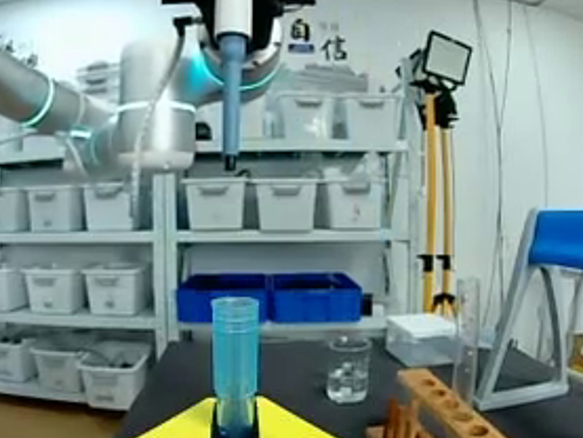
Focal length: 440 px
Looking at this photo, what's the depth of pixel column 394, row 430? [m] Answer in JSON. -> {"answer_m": 0.41}
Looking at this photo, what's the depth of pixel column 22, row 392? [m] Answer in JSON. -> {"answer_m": 1.93}
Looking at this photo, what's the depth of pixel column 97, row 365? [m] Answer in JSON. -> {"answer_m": 1.96}
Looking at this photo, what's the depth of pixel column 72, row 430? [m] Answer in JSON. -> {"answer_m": 1.76}
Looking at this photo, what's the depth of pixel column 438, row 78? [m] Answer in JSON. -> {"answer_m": 1.88}
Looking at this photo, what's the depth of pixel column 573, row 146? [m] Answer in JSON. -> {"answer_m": 2.80}
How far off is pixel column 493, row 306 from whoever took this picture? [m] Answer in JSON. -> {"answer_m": 2.69}
